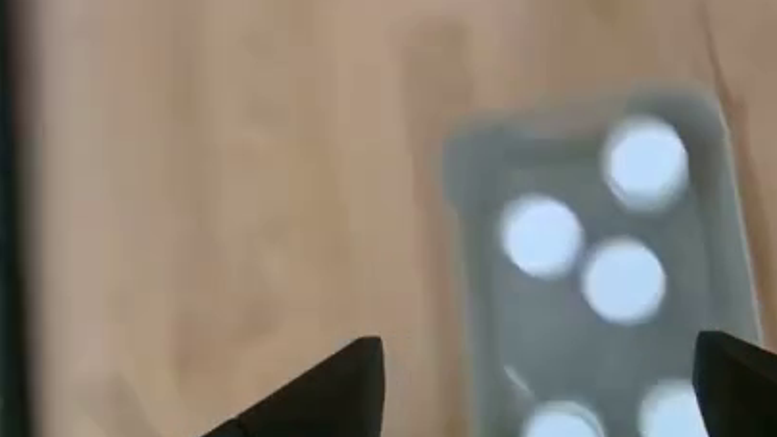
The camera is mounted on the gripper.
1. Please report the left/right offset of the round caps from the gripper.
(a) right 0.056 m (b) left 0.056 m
a
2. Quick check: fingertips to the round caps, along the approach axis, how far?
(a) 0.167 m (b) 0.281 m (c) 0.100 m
a
